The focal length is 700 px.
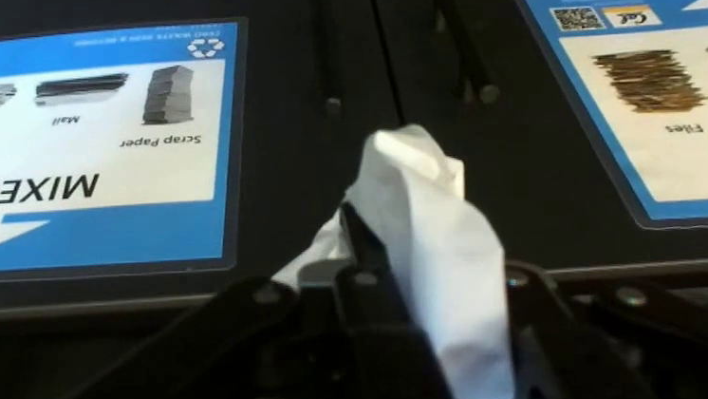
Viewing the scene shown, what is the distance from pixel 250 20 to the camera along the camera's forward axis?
482 millimetres

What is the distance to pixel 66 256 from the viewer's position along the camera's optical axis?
328 millimetres

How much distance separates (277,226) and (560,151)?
0.503 ft

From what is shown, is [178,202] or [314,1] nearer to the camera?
[178,202]

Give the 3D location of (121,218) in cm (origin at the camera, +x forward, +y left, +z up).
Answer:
(34.6, 11.8, -1.0)

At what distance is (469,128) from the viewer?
1.282ft

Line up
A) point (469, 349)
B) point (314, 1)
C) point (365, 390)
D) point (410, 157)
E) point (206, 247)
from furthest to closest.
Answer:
point (314, 1)
point (206, 247)
point (410, 157)
point (469, 349)
point (365, 390)

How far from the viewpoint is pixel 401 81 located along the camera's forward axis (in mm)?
424

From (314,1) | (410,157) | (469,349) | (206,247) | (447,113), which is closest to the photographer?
(469,349)

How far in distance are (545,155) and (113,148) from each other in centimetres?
23.6

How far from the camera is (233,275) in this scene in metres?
0.319

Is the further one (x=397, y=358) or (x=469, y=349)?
(x=469, y=349)

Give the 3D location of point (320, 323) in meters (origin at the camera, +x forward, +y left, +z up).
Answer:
(0.124, 0.006, -0.022)

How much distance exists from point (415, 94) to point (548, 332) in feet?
1.035

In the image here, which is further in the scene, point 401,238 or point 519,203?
point 519,203

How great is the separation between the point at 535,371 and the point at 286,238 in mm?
233

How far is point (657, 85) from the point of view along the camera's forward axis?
16.31 inches

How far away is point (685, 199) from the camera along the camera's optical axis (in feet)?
1.151

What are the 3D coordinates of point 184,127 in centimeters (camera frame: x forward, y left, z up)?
(39.6, 9.9, 4.2)

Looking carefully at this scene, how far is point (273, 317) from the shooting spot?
116mm

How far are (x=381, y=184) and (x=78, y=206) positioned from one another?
0.826ft

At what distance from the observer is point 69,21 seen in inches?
19.21

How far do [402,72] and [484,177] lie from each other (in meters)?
0.101
